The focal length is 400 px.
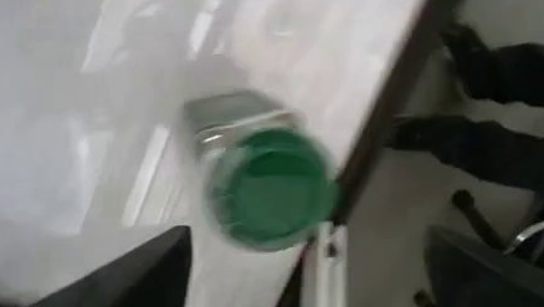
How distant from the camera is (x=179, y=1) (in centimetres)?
23.2

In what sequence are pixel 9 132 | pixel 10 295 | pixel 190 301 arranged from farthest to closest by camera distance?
1. pixel 190 301
2. pixel 10 295
3. pixel 9 132

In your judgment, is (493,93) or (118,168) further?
(493,93)

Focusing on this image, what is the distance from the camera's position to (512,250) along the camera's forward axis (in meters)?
1.426

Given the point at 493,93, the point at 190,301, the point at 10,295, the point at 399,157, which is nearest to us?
the point at 10,295

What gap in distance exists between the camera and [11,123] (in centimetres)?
22.5

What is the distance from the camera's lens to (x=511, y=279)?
0.072 meters

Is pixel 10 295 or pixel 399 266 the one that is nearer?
pixel 10 295

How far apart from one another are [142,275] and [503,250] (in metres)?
1.659

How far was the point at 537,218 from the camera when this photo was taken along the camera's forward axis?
4.954 ft

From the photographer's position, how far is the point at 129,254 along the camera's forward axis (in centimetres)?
8.3

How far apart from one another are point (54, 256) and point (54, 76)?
0.113 m

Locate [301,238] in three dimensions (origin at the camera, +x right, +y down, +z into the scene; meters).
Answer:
(0.011, 0.032, 0.151)

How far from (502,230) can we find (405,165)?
0.560 m

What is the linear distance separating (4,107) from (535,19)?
1474mm

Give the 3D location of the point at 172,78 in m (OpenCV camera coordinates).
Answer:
(-0.059, -0.044, 0.243)

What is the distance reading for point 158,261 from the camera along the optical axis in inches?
3.16

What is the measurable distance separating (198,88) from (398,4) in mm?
142

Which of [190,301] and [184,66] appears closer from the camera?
[184,66]

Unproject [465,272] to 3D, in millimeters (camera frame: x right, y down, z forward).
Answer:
(42, 26, 85)

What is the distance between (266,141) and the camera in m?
0.140

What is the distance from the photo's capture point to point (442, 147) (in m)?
1.184

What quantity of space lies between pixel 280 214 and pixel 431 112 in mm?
1296
